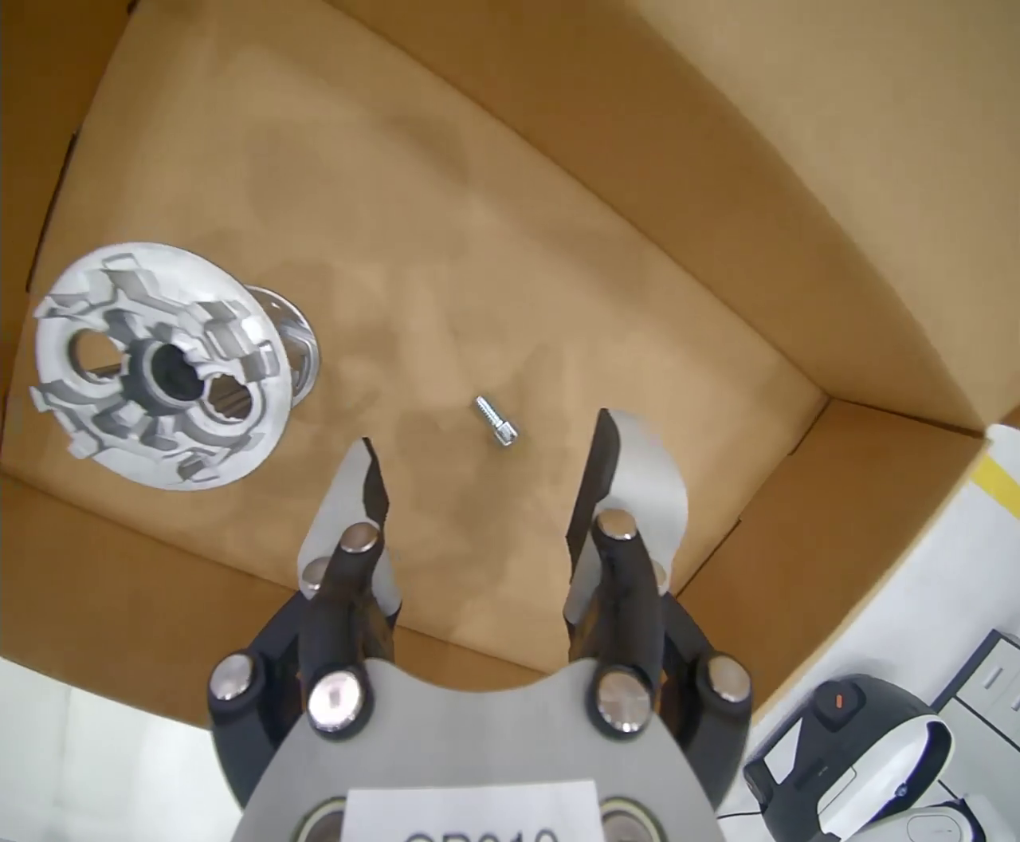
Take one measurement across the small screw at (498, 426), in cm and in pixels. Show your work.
True span ~ 2.2 cm
Endpoints: (474, 401), (513, 442)
Span in pixels = sqrt((513 - 474)**2 + (442 - 401)**2) = 57 px
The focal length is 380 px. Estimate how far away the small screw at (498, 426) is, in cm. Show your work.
Distance = focal length * true span / span in pixels = 380 * 2.2 / 57 = 14.7 cm
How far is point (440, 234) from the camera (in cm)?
13.0
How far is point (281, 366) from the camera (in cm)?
8.6
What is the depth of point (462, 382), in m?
0.148
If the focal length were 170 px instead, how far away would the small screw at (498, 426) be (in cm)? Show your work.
Distance = focal length * true span / span in pixels = 170 * 2.2 / 57 = 6.6 cm
